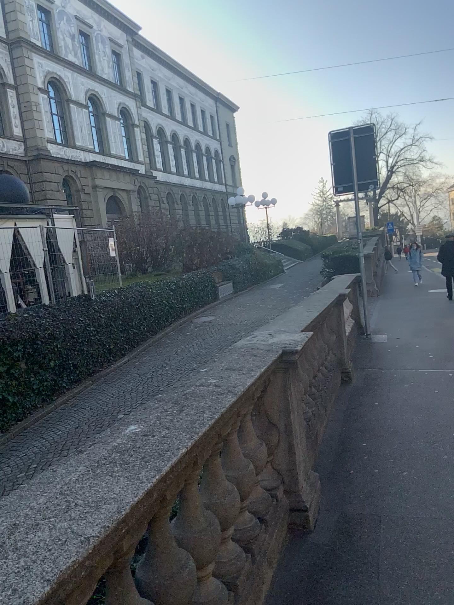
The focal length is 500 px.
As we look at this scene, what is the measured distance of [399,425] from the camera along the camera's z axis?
4273mm

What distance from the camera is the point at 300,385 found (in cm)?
359

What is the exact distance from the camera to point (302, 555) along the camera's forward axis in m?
2.58

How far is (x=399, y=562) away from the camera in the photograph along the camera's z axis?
2.47 meters

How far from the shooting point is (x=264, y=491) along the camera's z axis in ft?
8.79

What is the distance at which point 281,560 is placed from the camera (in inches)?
100

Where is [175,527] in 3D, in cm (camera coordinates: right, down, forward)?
(-18, 82, 177)

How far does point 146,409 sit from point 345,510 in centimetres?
184

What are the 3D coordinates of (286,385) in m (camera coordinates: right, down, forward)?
(0.34, 0.51, 2.86)

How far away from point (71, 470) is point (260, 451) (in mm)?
1570

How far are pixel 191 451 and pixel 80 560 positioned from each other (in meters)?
0.58

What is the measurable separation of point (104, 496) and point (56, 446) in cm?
41

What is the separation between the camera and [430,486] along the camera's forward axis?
3.19m

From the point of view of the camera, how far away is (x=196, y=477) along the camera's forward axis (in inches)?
73.0

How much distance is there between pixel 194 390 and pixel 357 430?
2758 mm

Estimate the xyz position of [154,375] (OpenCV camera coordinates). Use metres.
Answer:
(-0.32, 0.35, 2.21)

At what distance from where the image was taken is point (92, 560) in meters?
1.01
